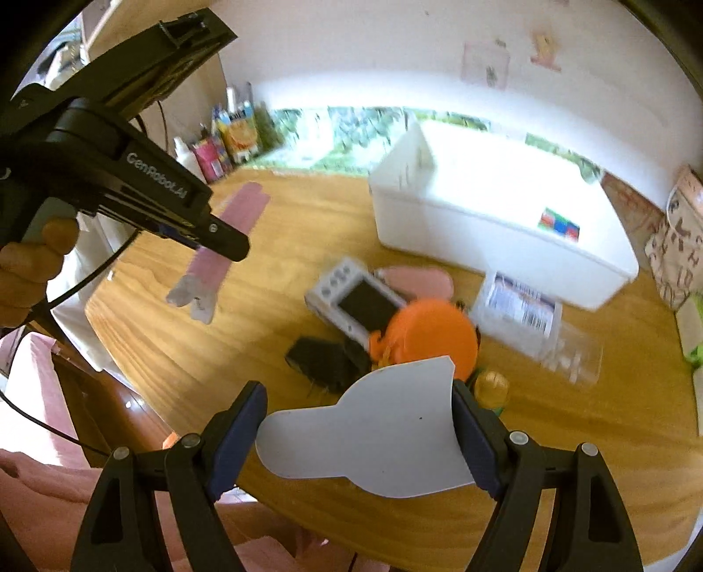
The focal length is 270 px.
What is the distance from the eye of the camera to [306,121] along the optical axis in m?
0.458

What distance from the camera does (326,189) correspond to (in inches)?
15.66

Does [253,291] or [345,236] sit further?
[345,236]

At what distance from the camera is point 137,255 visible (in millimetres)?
379

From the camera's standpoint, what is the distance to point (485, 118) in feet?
1.039

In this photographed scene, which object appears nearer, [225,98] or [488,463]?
[488,463]

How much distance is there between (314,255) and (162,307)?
21.9 cm

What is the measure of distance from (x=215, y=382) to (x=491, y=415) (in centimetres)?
24.1

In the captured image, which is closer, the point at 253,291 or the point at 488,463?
the point at 488,463

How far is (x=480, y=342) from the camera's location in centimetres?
23.0

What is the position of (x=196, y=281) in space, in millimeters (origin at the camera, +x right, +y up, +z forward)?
(-96, 18, 143)

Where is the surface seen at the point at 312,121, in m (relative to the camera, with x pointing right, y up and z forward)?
(-0.089, 0.390, 0.454)

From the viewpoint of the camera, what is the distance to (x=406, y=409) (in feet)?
0.319

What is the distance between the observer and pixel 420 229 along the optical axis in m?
0.261

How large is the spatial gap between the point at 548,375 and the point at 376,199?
0.241m

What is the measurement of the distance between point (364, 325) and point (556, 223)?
0.839 ft

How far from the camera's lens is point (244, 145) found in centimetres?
47.1

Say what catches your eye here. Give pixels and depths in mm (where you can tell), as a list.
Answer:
- white handheld console (358, 299): 232 mm
- clear packet (523, 313)
